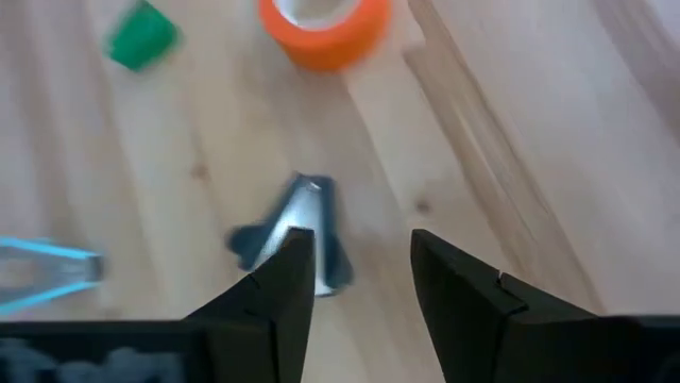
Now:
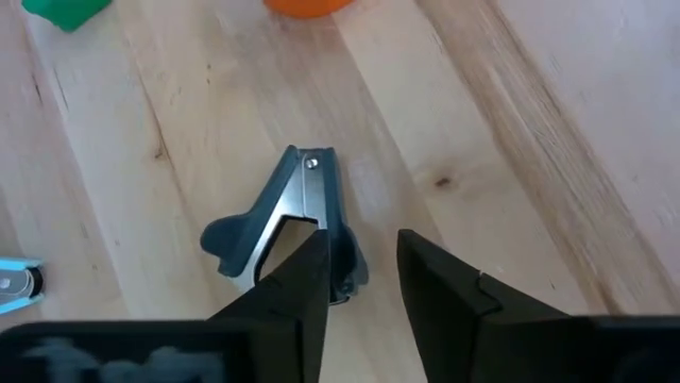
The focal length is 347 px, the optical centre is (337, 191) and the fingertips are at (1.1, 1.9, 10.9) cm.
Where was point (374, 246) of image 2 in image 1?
[362, 254]
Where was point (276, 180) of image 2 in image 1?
[283, 198]
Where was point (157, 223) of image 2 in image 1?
[194, 226]
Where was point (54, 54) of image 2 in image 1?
[124, 92]
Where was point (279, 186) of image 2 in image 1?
[284, 203]
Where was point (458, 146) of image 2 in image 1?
[436, 179]
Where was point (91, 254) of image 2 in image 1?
[144, 247]
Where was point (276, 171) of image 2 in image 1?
[284, 191]
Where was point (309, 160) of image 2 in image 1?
[309, 184]
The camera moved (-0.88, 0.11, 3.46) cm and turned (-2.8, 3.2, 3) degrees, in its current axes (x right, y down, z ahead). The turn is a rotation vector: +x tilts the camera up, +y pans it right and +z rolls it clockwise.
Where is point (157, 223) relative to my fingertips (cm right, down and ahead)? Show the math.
Match in image 1: (194, 226)
Lens distortion: small, but the shift is too small to rely on once the turn is undone
Estimated depth ≈ 15.2 cm
Right of the camera = (x − centre x) × depth ÷ focal length = (157 − 337) × 15.2 ÷ 347 = -7.9 cm
Down from the camera = (y − centre y) × depth ÷ focal length = (223 − 191) × 15.2 ÷ 347 = 1.4 cm
Offset = (right, down, depth) − fingertips = (-7.9, 1.4, 15.2) − (1.1, 1.9, 10.9) = (-9.0, -0.5, 4.3) cm
If I closed now, would that point be between the fingertips? no
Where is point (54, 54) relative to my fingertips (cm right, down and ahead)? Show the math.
Match in image 1: (124, 92)
Lens distortion: small
With the camera's turn undone = (124, 92) rotated by (2.8, -3.2, -3) degrees = (87, 82)
Parallax in x = 87 − 54 = 33 px
Pixels from centre = 87 − 337 = -250 px
Depth = (focal length × move right − pixels from centre × move ahead) ÷ parallax = (347 × (-0.88) − (-250) × 3.46) ÷ 33 = (-305.36 − (-865)) ÷ 33 = 559.64 ÷ 33 = 17.0 cm
Right of the camera ≈ -14.1 cm
Down from the camera ≈ -6.8 cm
Offset = (right, down, depth) − fingertips = (-14.1, -6.8, 17.0) − (1.1, 1.9, 10.9) = (-15.2, -8.7, 6.1) cm
If I closed now, would that point be between the fingertips? no
